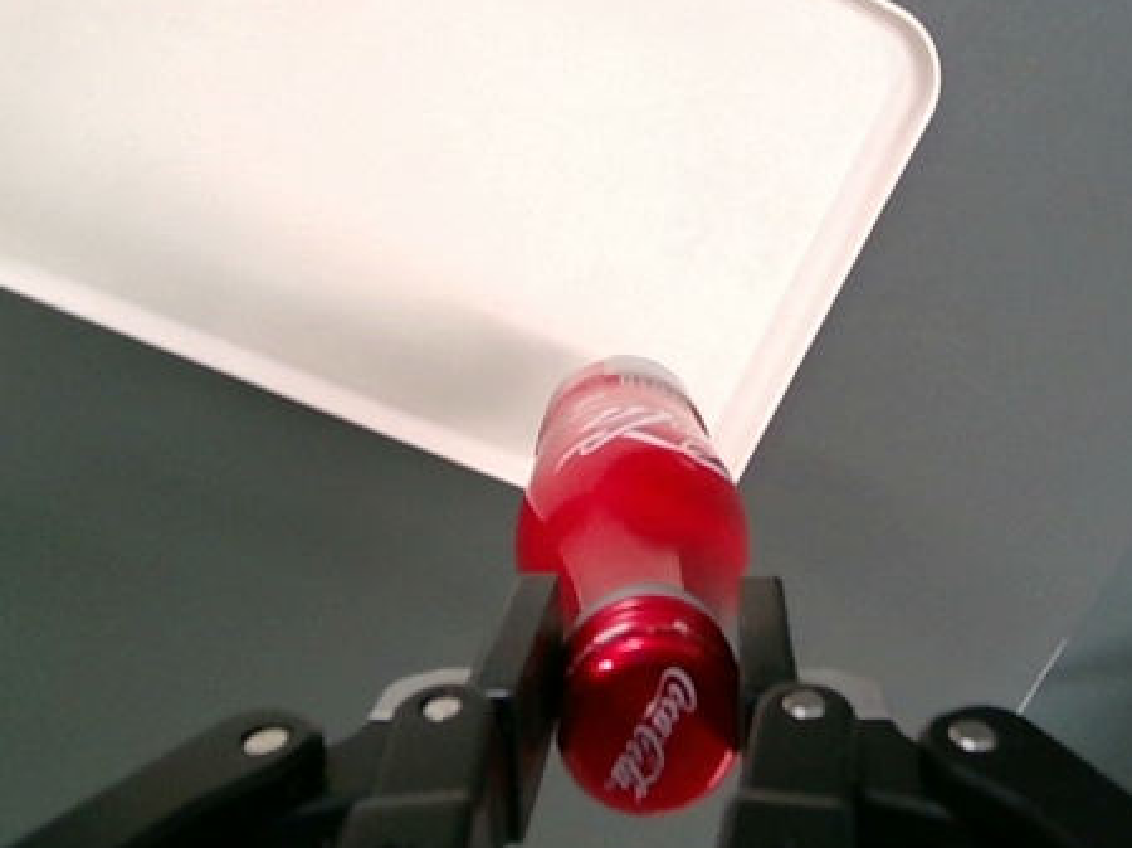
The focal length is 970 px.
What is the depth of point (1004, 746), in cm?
9.8
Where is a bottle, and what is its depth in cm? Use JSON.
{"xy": [630, 509], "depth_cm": 18.3}
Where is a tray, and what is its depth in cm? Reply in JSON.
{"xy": [318, 69], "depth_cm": 38.8}
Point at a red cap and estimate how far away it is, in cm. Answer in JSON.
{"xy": [652, 678], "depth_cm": 13.4}
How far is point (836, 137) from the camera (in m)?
0.431
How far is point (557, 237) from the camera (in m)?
0.421
